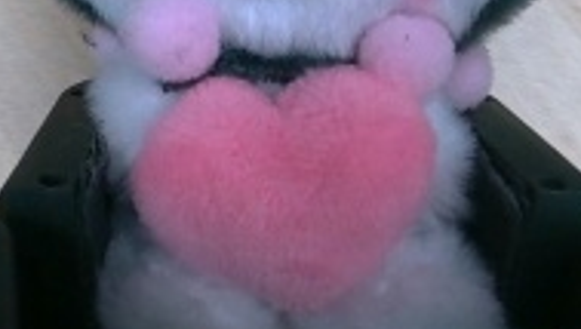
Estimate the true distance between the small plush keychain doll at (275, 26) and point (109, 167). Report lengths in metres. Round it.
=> 0.03 m
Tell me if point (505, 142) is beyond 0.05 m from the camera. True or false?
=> True
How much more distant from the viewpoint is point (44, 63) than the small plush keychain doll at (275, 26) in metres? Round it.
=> 0.07 m
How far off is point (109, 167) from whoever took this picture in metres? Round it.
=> 0.09 m
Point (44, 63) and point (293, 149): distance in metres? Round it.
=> 0.10 m
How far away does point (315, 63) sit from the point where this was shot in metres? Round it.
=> 0.08 m
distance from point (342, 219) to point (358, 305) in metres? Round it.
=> 0.01 m
